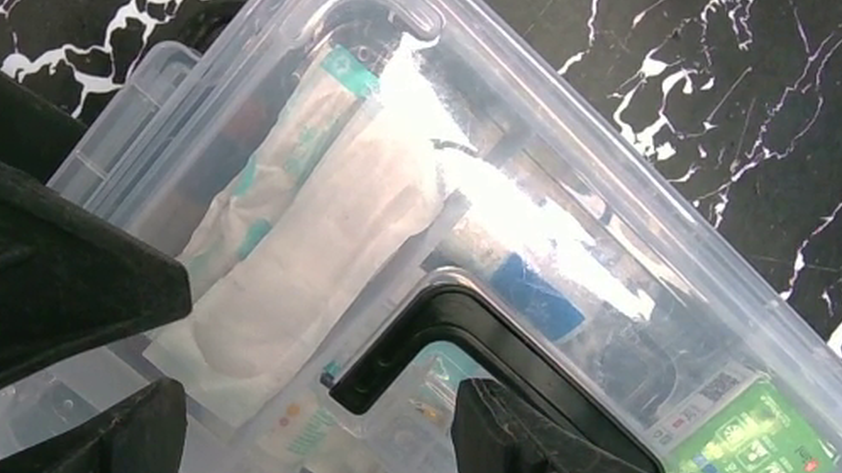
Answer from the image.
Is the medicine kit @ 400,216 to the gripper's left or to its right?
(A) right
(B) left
A
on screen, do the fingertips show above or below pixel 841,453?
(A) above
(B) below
A
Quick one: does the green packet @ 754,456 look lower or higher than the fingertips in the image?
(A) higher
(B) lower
B
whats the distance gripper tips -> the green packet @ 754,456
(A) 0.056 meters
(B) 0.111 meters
B
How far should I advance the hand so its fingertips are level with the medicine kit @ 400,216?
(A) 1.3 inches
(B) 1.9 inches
A
